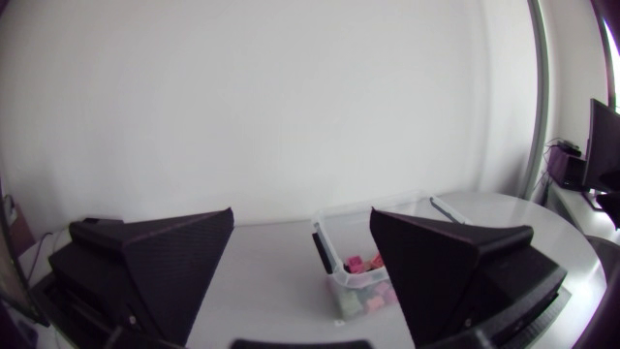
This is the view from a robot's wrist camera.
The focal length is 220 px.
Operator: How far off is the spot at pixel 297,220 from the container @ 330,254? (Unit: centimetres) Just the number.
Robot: 39.6
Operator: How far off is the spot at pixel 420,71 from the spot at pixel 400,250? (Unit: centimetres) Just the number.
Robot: 71.2
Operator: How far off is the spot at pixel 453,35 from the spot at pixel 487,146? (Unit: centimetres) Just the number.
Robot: 52.8
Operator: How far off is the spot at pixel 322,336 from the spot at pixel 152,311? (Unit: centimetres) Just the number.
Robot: 39.8
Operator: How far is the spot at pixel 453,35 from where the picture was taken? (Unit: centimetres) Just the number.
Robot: 57.0
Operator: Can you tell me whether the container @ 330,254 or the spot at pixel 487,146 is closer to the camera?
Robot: container @ 330,254
